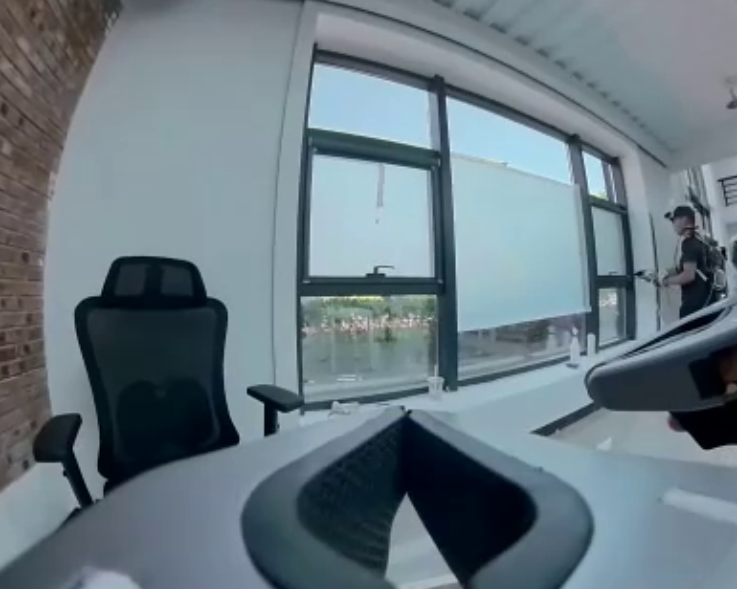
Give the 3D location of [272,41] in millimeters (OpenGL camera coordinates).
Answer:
(-537, 1305, -1170)

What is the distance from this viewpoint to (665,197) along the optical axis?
2.483 meters

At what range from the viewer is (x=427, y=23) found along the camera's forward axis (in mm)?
1343

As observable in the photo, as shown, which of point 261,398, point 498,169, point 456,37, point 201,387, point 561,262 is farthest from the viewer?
point 561,262

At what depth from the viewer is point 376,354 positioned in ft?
5.495

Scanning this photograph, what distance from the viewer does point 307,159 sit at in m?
1.500

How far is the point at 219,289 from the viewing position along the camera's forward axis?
3.693 feet

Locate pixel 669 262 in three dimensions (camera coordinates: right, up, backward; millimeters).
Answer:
(3325, 291, -2227)

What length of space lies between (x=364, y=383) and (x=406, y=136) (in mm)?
1571

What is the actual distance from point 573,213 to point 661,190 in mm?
1886

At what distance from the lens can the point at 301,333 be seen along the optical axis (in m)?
1.521

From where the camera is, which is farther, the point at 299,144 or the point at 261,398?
the point at 299,144

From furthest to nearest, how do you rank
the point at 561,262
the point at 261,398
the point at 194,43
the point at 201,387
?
the point at 561,262, the point at 194,43, the point at 201,387, the point at 261,398

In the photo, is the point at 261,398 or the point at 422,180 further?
the point at 422,180

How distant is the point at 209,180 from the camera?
111.0 centimetres

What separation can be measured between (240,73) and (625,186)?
3879 millimetres

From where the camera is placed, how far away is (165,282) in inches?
35.62

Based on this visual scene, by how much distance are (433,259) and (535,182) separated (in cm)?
125.5

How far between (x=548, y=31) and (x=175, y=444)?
10.318ft

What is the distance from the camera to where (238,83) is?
1129 millimetres

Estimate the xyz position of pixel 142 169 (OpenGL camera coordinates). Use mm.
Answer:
(-974, 509, -1014)

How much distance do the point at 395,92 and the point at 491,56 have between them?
76.9 cm

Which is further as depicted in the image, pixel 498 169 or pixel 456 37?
pixel 498 169
